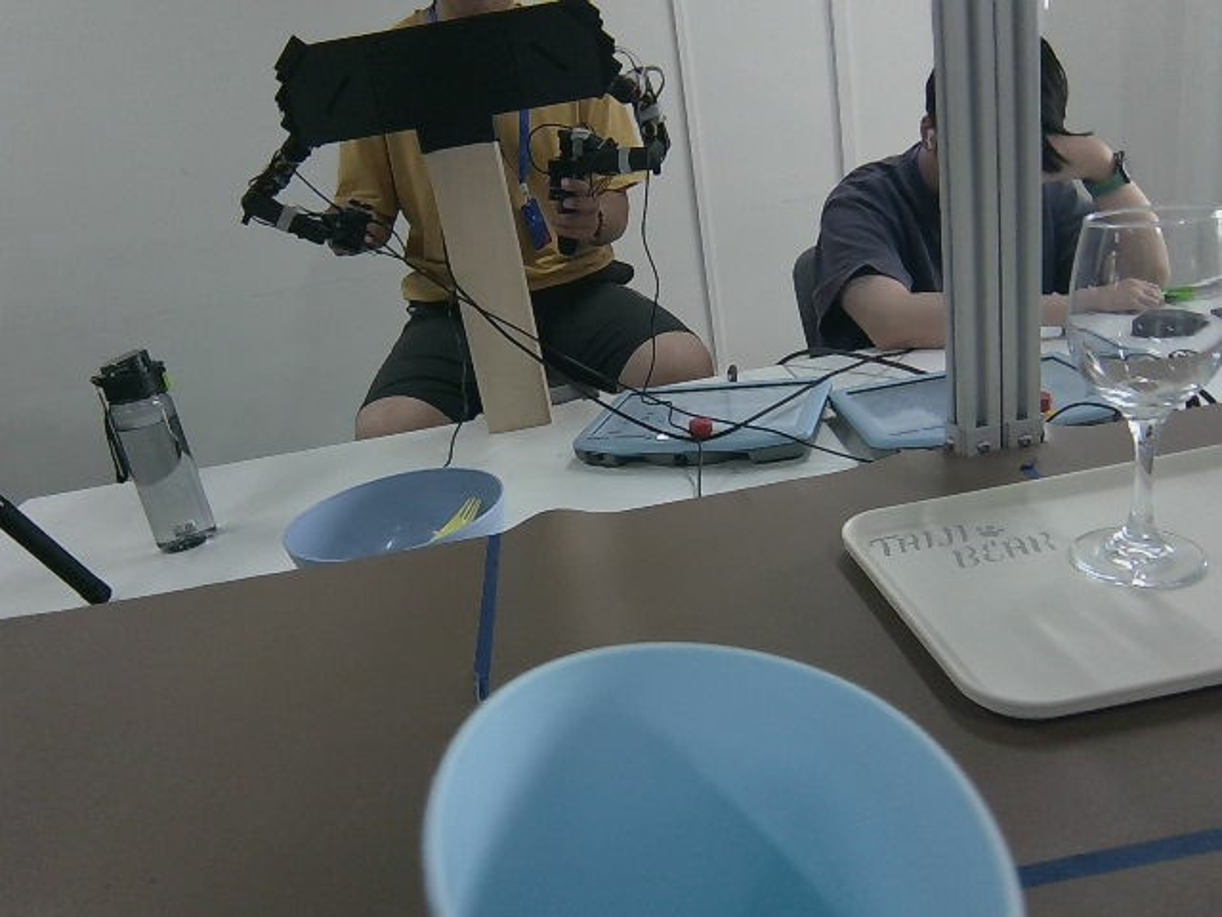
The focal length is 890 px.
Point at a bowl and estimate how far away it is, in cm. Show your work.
Position in the image: (392, 514)
Edges: (285, 533), (501, 493)
Size in the image = sqrt((501 - 285)**2 + (533 - 493)**2) = 220 px
True size ~ 19.7 cm
Distance = focal length * true size / size in the image = 890 * 19.7 / 220 = 79.7 cm
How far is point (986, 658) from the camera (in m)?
0.459
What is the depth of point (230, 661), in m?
0.539
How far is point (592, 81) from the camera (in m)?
1.051
